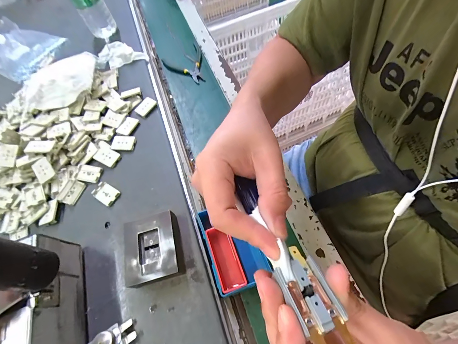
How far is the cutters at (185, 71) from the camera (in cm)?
53.2
